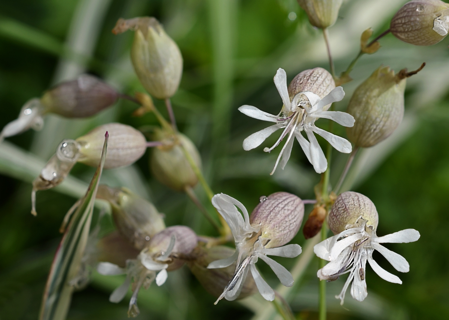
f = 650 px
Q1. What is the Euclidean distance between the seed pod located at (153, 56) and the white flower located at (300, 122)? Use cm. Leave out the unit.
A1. 3.3

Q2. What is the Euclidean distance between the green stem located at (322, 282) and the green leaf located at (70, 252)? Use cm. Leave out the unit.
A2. 4.4

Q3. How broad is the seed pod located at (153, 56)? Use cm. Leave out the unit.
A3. 0.9

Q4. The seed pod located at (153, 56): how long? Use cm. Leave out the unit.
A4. 1.6

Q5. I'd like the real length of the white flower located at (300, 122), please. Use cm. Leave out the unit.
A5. 1.7

